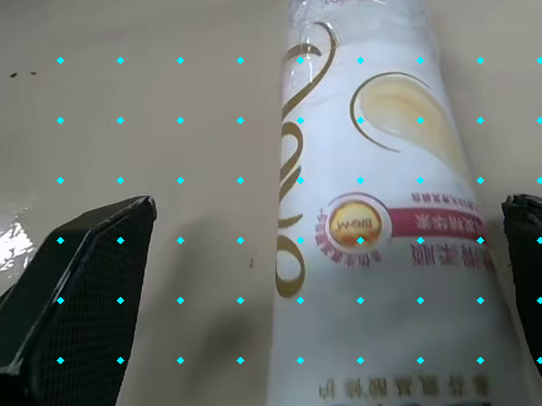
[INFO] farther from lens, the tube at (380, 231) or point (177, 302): point (177, 302)
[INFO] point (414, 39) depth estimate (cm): 12.8
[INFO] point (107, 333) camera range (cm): 7.7
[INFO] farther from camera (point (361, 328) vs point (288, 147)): point (288, 147)
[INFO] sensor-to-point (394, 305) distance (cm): 8.4
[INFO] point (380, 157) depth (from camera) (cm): 10.2
